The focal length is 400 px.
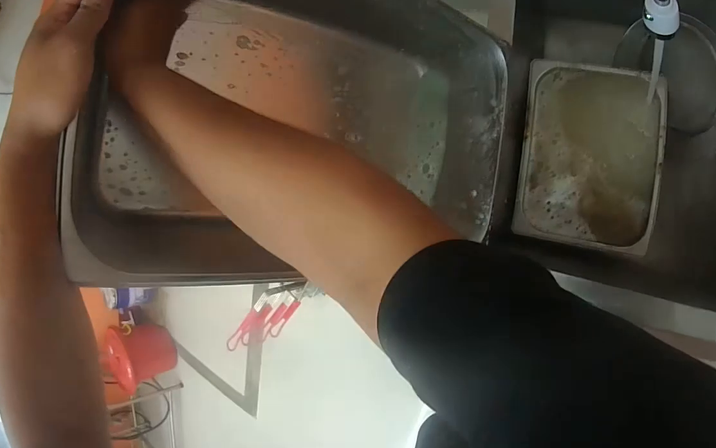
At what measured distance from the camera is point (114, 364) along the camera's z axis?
2.361 meters

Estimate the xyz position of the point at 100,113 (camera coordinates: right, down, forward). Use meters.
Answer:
(-0.267, -0.110, 0.332)

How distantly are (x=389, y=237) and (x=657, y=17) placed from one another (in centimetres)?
41.5

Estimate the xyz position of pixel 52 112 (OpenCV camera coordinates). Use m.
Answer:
(-0.192, -0.066, 0.185)

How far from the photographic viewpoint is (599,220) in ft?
1.997

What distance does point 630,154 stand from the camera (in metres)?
0.571

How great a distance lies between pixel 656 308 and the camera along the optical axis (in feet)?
1.405

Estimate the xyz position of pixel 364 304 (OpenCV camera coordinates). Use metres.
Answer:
(0.004, 0.049, 0.237)

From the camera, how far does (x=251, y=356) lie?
2109 millimetres

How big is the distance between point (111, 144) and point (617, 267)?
3.155 ft

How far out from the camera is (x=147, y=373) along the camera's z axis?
262.6 centimetres

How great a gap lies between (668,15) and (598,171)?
0.344m

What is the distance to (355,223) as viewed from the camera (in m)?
0.232

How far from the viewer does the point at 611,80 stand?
1.890ft

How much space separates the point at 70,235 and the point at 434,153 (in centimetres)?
51.6

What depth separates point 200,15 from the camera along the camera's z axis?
1.267 feet
